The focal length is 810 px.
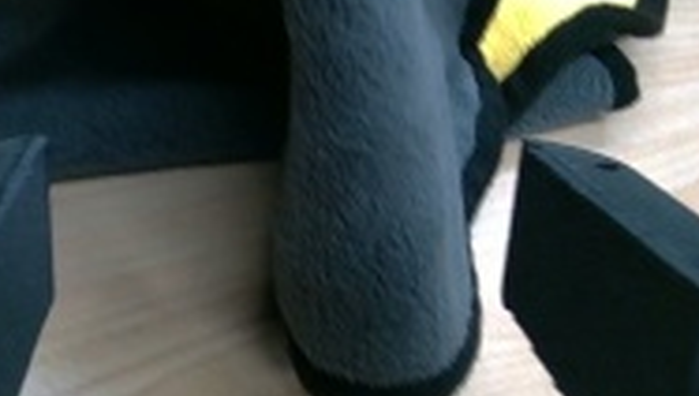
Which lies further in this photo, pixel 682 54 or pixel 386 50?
pixel 682 54

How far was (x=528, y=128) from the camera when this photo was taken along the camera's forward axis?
23.2 cm

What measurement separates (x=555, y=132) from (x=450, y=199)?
0.133 meters

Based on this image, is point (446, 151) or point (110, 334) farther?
point (110, 334)

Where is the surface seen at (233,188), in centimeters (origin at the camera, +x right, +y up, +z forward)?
(-2.9, 0.2, 19.6)

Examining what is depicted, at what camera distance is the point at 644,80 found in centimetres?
27.5

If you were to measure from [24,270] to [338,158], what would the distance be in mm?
50

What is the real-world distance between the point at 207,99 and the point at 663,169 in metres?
0.136

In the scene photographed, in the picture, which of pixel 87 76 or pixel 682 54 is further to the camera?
pixel 682 54

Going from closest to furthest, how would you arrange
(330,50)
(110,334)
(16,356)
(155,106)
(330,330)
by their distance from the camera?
(16,356) → (330,50) → (330,330) → (110,334) → (155,106)

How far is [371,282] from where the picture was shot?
0.429 feet

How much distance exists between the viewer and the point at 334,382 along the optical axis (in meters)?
0.147

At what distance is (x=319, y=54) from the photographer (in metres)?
0.115

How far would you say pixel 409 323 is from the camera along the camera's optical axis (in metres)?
0.135

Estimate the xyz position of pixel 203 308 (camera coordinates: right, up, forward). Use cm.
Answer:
(-3.2, -2.4, 17.4)

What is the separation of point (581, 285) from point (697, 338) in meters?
0.018

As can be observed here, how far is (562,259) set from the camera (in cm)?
9.9

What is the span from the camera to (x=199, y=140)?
0.191 metres

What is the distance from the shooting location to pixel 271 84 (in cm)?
19.9

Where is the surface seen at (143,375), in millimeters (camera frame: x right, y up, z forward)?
(-41, -36, 160)

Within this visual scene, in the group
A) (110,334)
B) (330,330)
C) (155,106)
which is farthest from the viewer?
(155,106)

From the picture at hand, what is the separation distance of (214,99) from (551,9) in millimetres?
86

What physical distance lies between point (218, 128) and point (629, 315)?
0.407ft
